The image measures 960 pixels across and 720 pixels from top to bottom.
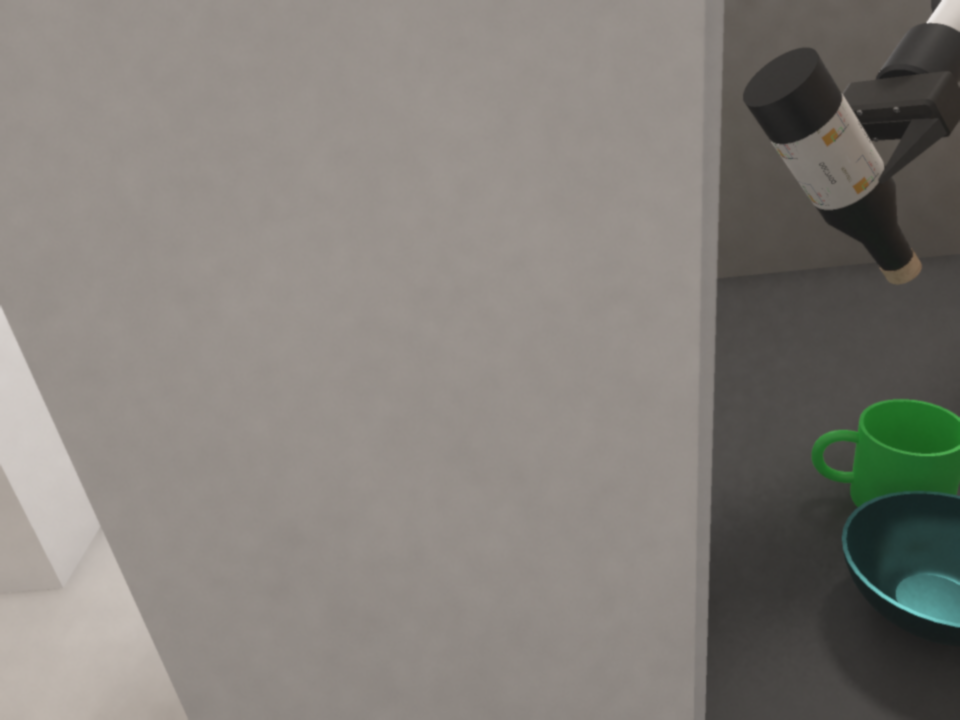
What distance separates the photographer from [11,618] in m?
1.624

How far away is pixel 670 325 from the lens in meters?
0.184

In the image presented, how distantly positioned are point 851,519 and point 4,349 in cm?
150.1

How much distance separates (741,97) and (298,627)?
0.971 metres

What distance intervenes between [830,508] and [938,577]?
10.8 centimetres

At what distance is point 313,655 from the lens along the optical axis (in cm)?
27.2

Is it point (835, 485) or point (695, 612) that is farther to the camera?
point (835, 485)

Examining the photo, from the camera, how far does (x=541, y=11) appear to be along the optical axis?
0.156 metres

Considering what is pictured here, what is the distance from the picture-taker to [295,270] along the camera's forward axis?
7.75 inches

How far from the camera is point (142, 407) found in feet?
0.755

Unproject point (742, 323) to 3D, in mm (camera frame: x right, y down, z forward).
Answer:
(334, -46, 1058)

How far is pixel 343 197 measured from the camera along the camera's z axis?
0.605ft

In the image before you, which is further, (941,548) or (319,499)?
(941,548)

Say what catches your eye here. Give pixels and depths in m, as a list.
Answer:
- bottle (831, 156): 0.636 m

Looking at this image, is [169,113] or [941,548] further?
[941,548]

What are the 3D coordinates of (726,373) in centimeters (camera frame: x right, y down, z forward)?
(28.5, 1.6, 96.2)

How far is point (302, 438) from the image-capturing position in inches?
8.81

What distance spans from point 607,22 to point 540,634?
0.169 metres
